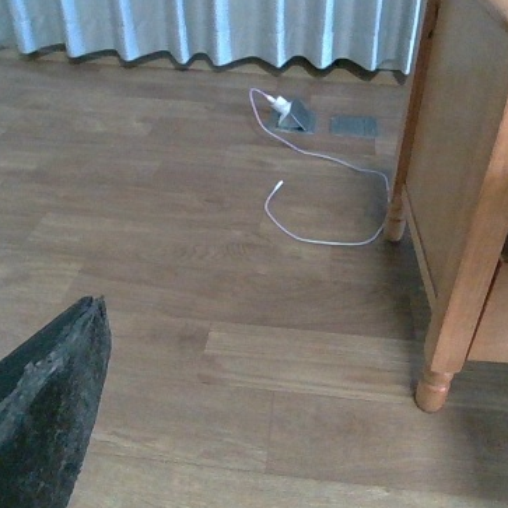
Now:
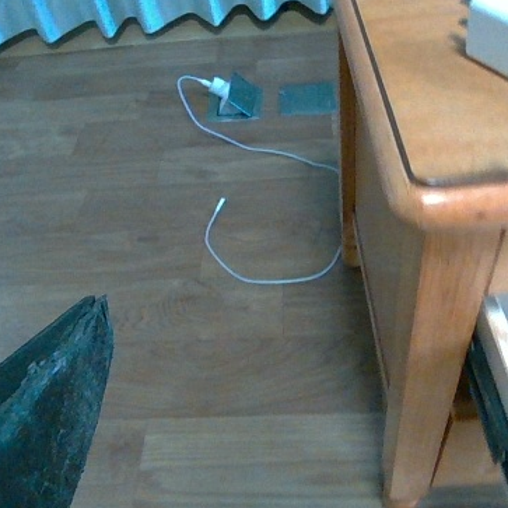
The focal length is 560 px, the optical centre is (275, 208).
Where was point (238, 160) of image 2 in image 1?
[294, 159]
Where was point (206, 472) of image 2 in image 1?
[262, 362]
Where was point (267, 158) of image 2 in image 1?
[319, 161]
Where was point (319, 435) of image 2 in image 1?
[360, 349]
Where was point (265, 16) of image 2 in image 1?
[321, 65]
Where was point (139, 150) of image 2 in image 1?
[207, 141]
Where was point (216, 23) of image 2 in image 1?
[278, 65]
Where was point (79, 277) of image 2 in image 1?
[152, 219]
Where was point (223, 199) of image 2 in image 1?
[281, 182]
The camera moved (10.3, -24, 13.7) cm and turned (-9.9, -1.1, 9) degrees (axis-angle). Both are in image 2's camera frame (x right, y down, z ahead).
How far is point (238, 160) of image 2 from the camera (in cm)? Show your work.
Match in image 1: (294, 159)
Lens distortion: small
Without the rotation = (294, 159) rotated by (9.9, 1.1, -9) degrees = (290, 56)
Parallax in y = 56 − 160 = -104 px
Pixels from centre = 56 − 208 = -152 px
Depth = (focal length × move down − pixels from centre × move ahead) / parallax = (560 × (-24) − (-152) × 13.7) / (-104) = (-13440 − (-2082.4)) / (-104) = -11357.6 / (-104) = 109.2 cm
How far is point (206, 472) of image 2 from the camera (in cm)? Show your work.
Match in image 1: (262, 362)
Lens distortion: small
Without the rotation = (262, 362) rotated by (9.9, 1.1, -9) degrees = (289, 261)
Parallax in y = 261 − 472 = -211 px
Pixels from centre = 261 − 208 = 53 px
Depth = (focal length × move down − pixels from centre × move ahead) / parallax = (560 × (-24) − 53 × 13.7) / (-211) = (-13440 − 726.1) / (-211) = -14166.1 / (-211) = 67.1 cm
